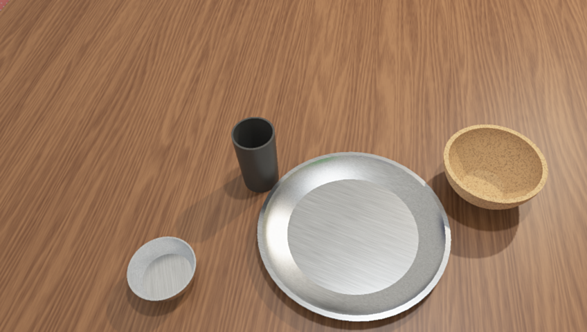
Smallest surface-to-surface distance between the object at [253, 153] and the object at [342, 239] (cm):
0.6
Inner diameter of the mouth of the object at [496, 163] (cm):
9.3
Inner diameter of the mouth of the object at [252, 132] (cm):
4.1
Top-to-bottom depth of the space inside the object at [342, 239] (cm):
1.2
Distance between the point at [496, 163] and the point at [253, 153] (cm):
27.4
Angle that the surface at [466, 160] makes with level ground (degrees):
50
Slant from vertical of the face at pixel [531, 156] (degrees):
12
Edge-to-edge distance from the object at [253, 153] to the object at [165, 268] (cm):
9.7
